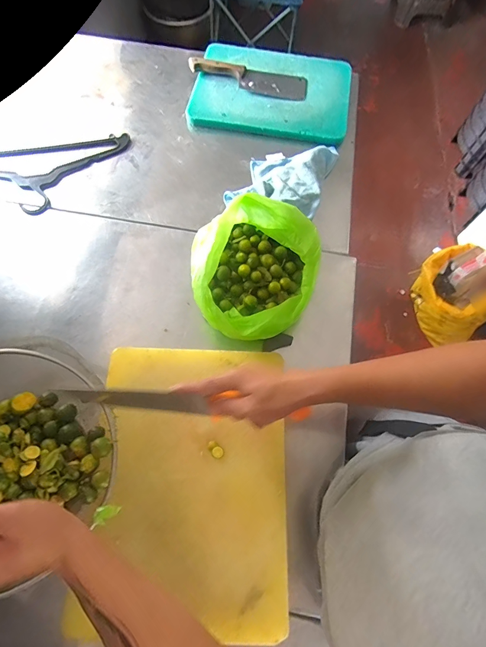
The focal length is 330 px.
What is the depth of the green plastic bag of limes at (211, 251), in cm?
60.3
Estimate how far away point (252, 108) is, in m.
0.839
